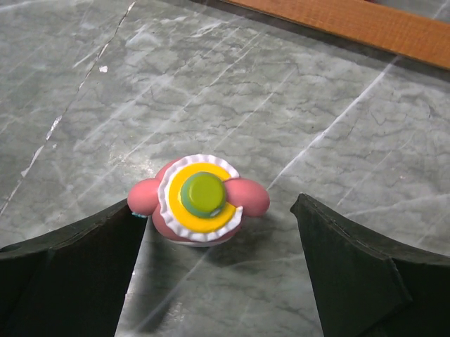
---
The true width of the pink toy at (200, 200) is 0.04 metres.
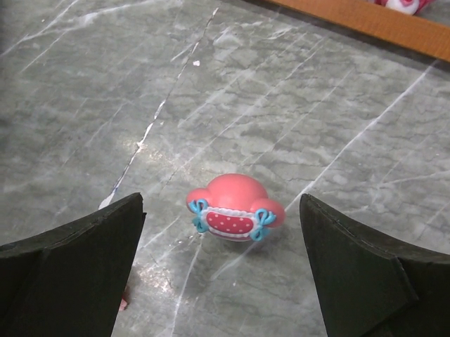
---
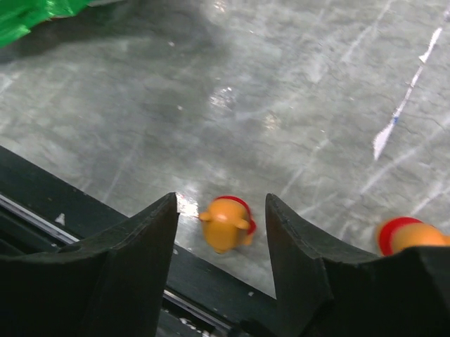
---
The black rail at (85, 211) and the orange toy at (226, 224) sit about 0.12 metres from each other.
